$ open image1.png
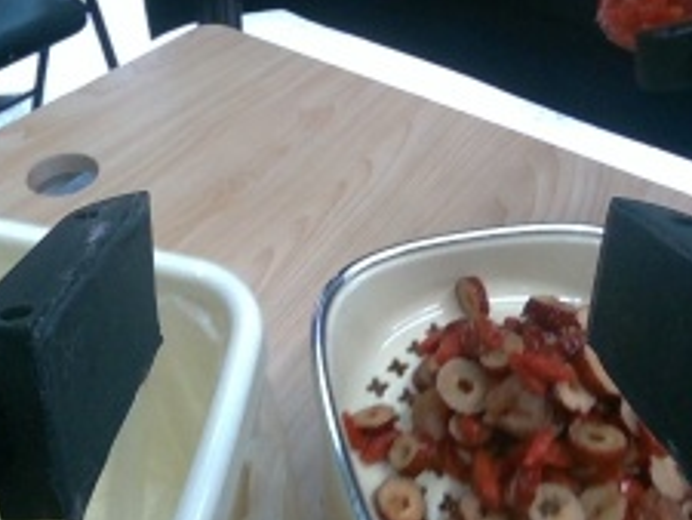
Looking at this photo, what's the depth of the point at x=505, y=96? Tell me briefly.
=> Around 144.5 cm.
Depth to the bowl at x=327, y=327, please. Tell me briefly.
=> Depth: 21.2 cm.
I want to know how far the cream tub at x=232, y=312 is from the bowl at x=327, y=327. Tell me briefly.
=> It comes to 3.3 cm.
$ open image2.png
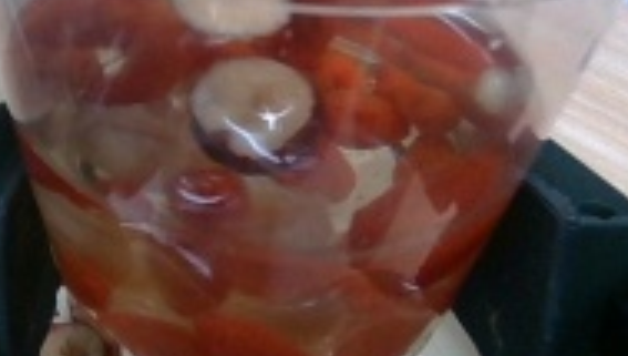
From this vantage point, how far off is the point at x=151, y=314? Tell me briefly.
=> Around 7.5 cm.
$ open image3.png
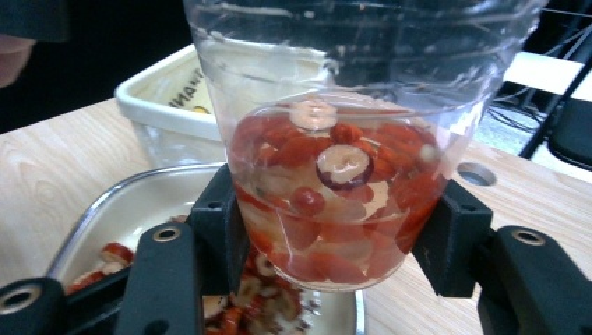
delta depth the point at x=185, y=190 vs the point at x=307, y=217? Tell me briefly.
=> Estimated 13.1 cm.
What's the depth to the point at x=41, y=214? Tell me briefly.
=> The depth is 33.2 cm.
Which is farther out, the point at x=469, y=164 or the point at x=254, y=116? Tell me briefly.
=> The point at x=469, y=164 is further.
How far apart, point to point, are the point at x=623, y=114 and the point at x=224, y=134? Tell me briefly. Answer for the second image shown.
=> About 40.6 cm apart.
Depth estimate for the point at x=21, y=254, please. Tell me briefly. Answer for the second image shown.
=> Maybe 7.2 cm.
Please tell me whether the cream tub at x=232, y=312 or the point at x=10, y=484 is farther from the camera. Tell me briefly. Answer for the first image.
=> The cream tub at x=232, y=312 is the farther one.
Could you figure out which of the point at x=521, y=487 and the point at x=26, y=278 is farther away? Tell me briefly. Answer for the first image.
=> The point at x=521, y=487 is more distant.
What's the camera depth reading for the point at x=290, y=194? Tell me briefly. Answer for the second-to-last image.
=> 6.5 cm or so.
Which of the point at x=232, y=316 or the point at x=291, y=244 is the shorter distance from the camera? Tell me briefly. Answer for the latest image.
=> That would be the point at x=291, y=244.
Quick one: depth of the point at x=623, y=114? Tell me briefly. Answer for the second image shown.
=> Around 42.7 cm.
